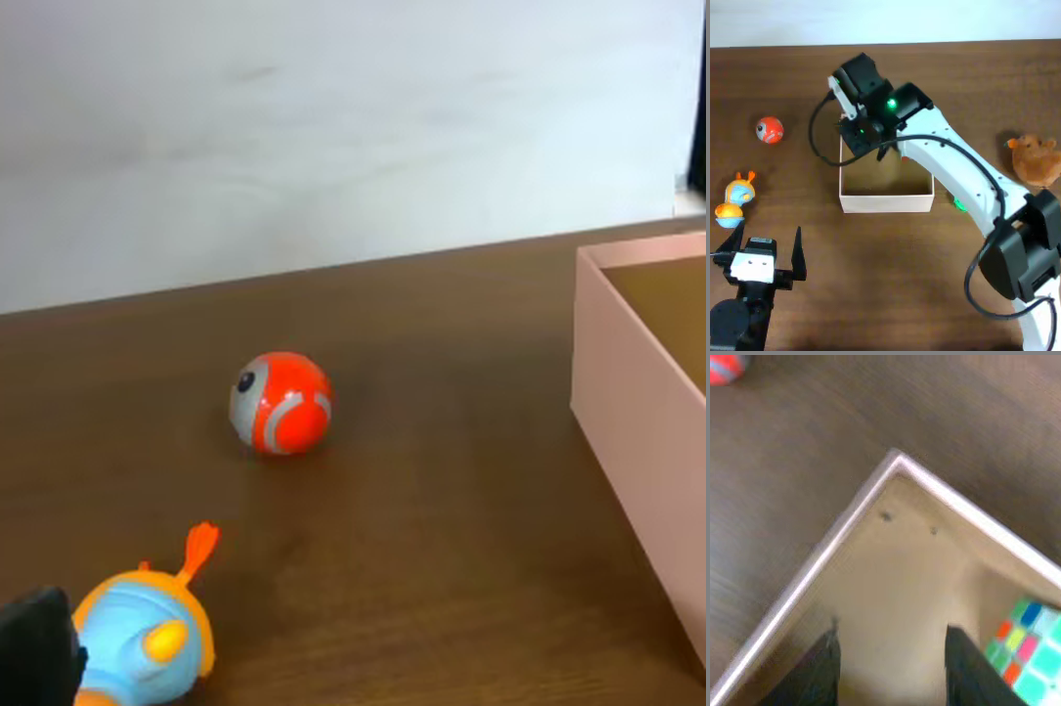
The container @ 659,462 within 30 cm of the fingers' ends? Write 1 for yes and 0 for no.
1

